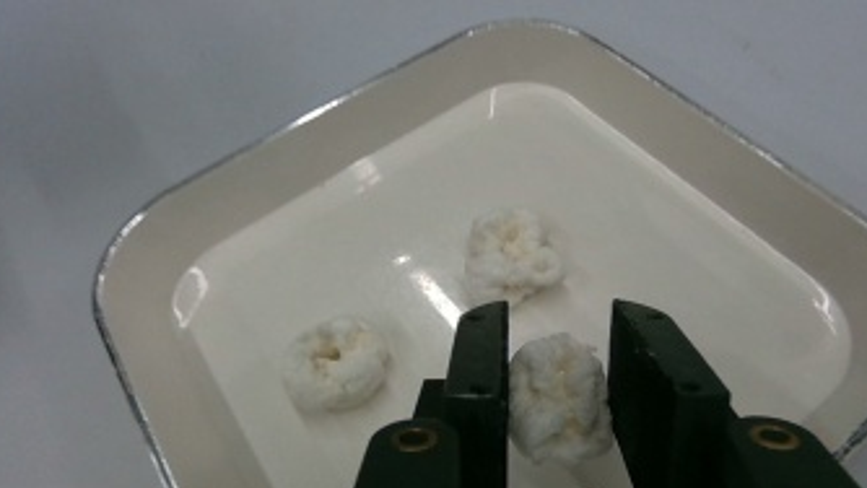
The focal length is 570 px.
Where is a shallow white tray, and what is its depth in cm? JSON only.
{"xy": [310, 234], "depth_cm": 15.9}
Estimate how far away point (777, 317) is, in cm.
13.4
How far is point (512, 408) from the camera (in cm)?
9.4
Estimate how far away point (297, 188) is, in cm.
16.4
